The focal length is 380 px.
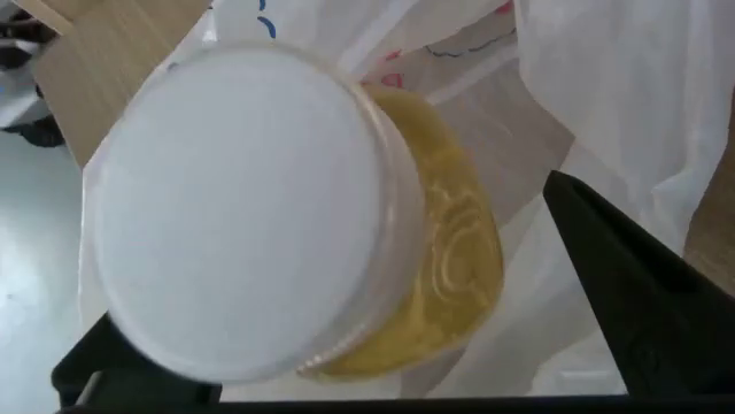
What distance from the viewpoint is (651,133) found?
14.4 cm

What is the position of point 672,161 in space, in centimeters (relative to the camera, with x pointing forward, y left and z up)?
(13.8, -11.3, 1.6)

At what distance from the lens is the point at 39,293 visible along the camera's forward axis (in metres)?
1.279

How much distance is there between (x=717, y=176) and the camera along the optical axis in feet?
0.582

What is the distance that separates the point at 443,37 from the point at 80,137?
11.68 inches

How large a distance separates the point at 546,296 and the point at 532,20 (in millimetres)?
137

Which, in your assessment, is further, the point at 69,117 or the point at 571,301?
the point at 69,117

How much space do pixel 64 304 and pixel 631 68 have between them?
1608mm

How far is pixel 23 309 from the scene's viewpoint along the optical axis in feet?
4.184

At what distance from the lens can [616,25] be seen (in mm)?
158

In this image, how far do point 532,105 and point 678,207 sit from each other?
82 mm

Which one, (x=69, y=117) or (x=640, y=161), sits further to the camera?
(x=69, y=117)

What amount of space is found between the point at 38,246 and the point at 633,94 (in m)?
1.779

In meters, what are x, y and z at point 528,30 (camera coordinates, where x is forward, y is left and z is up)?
(0.193, -0.084, 0.090)

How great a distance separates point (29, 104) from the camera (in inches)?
50.29

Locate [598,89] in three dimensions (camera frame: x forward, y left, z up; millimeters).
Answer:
(165, -103, 51)

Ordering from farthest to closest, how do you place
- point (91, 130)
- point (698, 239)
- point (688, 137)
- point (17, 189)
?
point (17, 189) > point (91, 130) > point (698, 239) > point (688, 137)

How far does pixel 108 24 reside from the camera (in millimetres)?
346

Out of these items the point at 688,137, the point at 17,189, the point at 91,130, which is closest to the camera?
the point at 688,137

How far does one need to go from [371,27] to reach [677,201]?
13.7 cm

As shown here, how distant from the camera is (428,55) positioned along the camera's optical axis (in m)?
0.222

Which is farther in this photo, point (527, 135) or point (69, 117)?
point (69, 117)

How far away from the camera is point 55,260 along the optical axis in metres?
1.309
